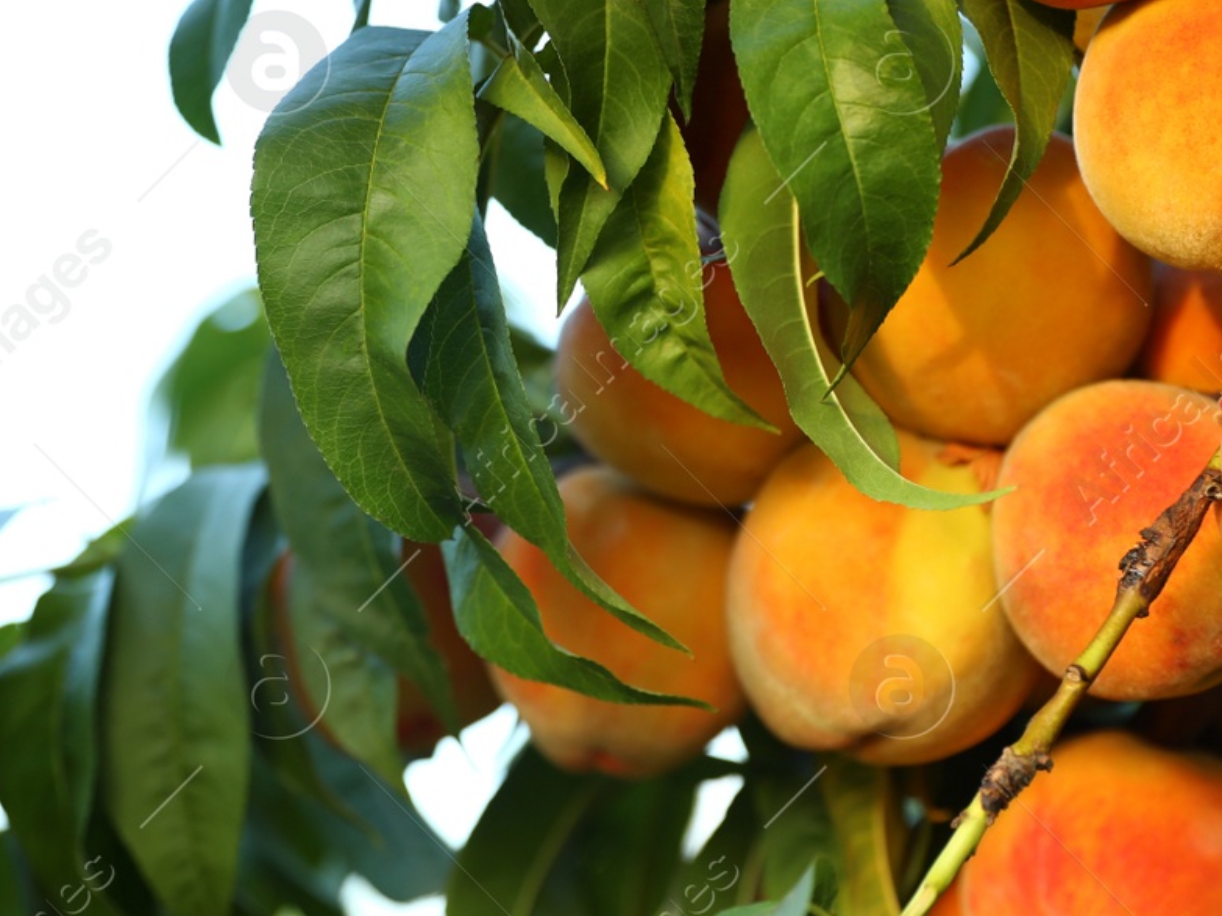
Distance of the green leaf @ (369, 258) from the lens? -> approximately 43.8cm
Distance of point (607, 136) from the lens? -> approximately 45.0cm
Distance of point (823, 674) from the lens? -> approximately 51.5cm
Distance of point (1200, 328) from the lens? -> approximately 52.6cm
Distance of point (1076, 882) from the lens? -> approximately 50.7cm
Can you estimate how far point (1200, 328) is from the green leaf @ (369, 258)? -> approximately 19.4cm
